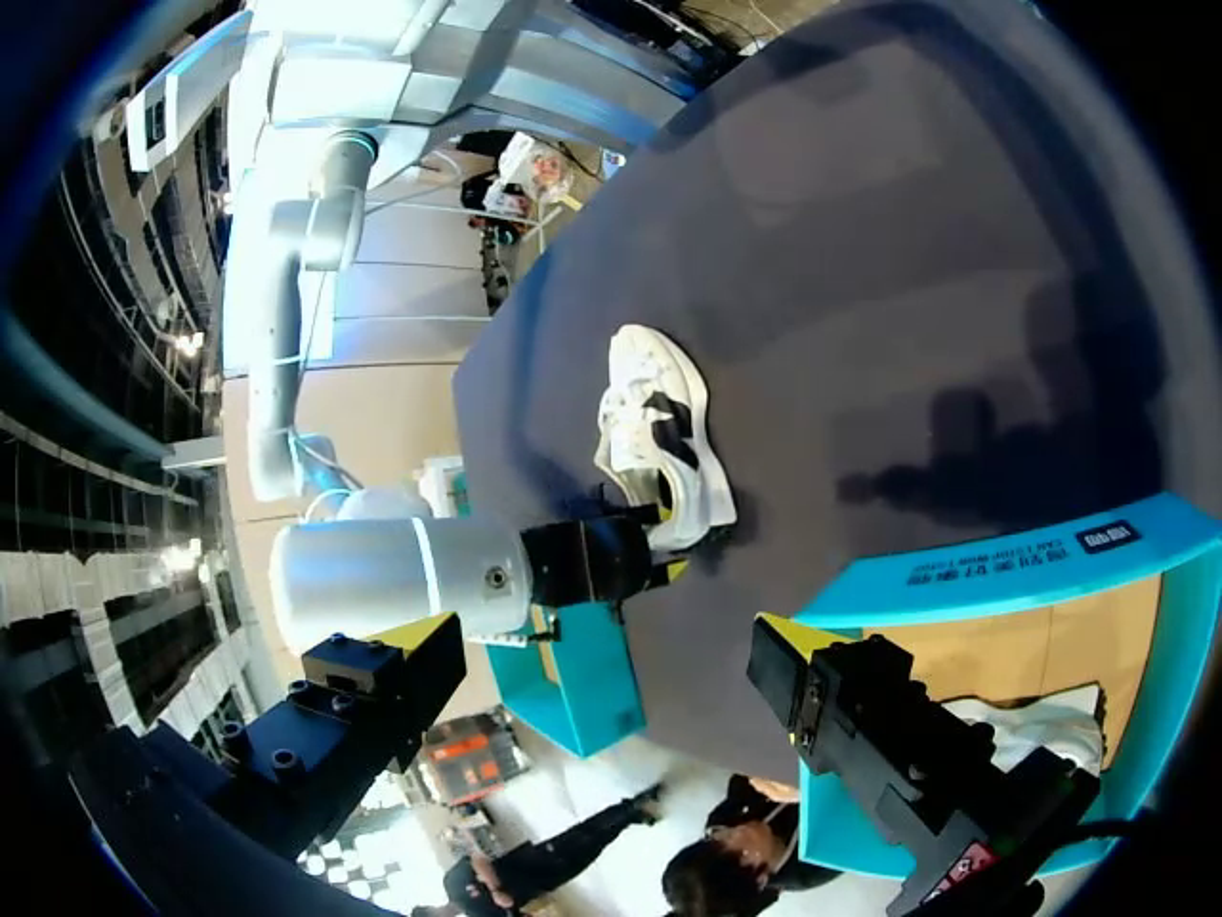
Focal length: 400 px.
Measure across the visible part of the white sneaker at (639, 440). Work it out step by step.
Real size ≈ 13.1 cm
Edges: (596, 451), (705, 425)
Apparent size = √((705 − 596)² + (451 − 425)²) = 112 px
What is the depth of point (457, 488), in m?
1.960
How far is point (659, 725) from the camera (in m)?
0.599
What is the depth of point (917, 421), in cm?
28.1
